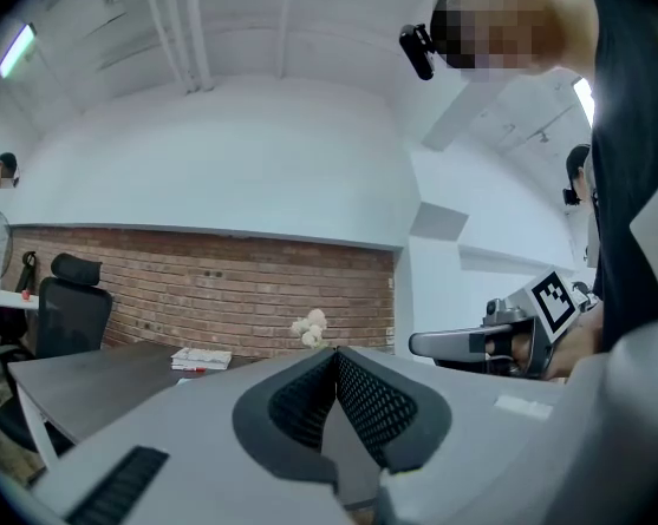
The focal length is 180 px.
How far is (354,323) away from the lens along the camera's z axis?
1.04 m

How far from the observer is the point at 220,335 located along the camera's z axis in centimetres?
88.3

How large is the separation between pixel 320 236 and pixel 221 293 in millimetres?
649

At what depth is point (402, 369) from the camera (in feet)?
0.23

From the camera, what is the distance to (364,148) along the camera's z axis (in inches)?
46.27

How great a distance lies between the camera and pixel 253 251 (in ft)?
3.35

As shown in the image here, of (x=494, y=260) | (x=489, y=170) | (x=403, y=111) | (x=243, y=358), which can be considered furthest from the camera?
(x=489, y=170)

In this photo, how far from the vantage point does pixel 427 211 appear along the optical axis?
0.92m

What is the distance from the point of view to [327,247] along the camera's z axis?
110.7 centimetres

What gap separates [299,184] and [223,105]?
3.522ft

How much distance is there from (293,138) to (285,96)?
1.963 ft

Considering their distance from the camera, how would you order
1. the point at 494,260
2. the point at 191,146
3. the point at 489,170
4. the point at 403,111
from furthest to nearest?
the point at 489,170, the point at 494,260, the point at 403,111, the point at 191,146

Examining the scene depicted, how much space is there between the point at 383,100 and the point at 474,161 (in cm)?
115.6

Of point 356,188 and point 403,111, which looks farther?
point 403,111

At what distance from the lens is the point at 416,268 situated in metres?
0.97

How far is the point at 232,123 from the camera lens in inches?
40.56

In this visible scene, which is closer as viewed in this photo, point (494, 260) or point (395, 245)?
point (395, 245)

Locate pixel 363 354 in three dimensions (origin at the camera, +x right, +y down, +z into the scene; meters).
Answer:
(0.019, 0.052, 0.094)

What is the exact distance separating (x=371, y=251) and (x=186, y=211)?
1157 mm

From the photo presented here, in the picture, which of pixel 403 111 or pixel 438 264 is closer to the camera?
pixel 438 264

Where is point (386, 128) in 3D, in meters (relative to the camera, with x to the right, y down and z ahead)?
(0.499, -1.181, 1.295)

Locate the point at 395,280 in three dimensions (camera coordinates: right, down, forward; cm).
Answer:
(43.1, 11.8, 112.4)

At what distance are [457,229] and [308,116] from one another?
138.4 centimetres
